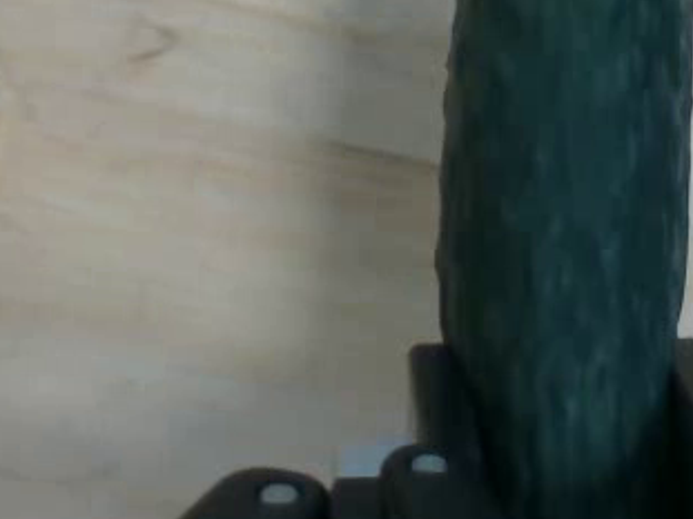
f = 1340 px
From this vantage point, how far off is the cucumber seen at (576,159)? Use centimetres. 17.2 centimetres, roughly.
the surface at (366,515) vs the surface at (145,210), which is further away It would be the surface at (145,210).
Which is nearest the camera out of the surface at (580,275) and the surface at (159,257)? Pretty sure it's the surface at (580,275).
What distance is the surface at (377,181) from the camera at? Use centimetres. 25.1 centimetres from the camera.
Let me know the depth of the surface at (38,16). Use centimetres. The camera is 25.0 centimetres from the surface at (38,16).
